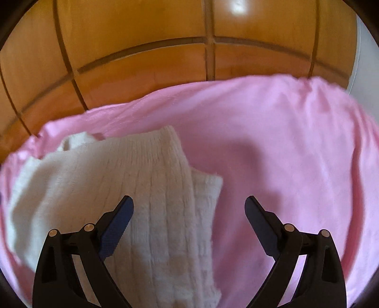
How far away does the spot at pixel (156, 88) sit from the point where this was shot?
Answer: roughly 13.9 inches
Would the sheet @ (284, 154) be more than 3.4 inches from the camera in this shot?
Answer: yep
Is distance camera to the spot at pixel (91, 85) smaller than 20 inches?
Answer: yep
